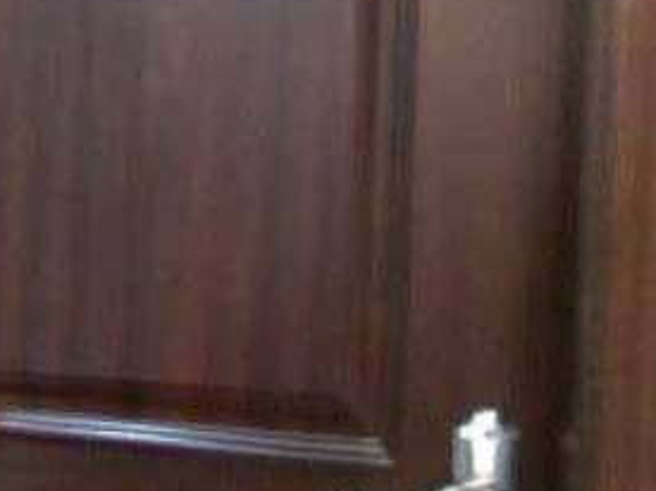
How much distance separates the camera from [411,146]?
0.66m

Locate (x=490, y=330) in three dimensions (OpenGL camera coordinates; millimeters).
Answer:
(124, -52, -651)

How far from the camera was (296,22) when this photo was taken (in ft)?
2.22

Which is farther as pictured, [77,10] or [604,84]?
[77,10]

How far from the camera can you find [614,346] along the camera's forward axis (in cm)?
53.9

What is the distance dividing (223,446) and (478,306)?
0.741 ft

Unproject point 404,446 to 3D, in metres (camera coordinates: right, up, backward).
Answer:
(0.060, -0.124, -0.652)

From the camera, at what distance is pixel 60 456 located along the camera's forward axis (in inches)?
26.59

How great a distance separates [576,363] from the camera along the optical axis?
0.59 metres

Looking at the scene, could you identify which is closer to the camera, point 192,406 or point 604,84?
point 604,84

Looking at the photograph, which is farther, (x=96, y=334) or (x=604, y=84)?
(x=96, y=334)

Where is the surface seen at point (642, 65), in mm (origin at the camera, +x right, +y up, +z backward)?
(190, 82, -546)

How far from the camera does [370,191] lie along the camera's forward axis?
0.67m

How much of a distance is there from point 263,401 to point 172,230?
5.44 inches

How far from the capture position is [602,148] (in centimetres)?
56.1

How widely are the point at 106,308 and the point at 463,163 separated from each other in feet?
1.03

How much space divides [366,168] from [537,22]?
5.90 inches

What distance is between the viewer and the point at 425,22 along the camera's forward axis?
2.189 ft

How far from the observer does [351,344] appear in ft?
2.17

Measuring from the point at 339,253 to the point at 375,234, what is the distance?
0.03 metres

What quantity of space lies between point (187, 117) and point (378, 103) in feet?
0.53
